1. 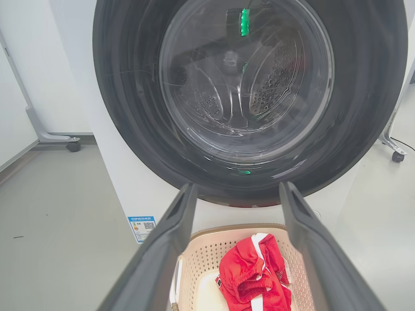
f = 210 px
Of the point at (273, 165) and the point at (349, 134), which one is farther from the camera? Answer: the point at (273, 165)
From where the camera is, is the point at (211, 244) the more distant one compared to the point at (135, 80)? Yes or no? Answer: yes
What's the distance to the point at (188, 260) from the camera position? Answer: 47.4 centimetres
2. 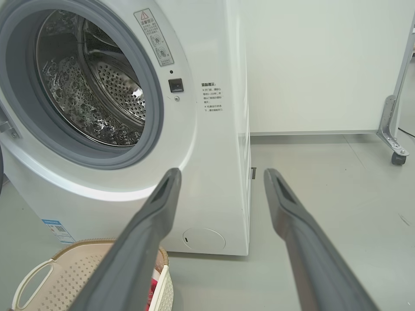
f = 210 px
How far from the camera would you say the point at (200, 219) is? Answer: 48.9 centimetres
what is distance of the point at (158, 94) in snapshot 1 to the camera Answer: 41.4 centimetres
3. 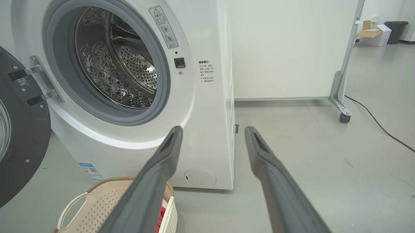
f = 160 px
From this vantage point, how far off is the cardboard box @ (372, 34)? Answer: 209.0 centimetres
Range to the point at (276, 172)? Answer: 7.4 centimetres
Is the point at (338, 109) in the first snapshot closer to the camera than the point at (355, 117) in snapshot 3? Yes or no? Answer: yes
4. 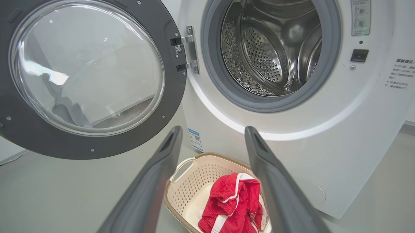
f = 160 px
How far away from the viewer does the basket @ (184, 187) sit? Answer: 52.0 centimetres
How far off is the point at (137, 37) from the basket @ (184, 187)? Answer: 44.3 centimetres
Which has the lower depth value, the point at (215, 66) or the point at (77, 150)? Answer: the point at (77, 150)
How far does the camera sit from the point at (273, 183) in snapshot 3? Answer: 7.0 centimetres
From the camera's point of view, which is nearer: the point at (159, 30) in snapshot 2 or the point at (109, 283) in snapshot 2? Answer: the point at (109, 283) in snapshot 2
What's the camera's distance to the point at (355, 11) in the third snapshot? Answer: 66.3 centimetres
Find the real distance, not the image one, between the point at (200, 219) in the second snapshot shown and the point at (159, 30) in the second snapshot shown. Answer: 37.9 centimetres
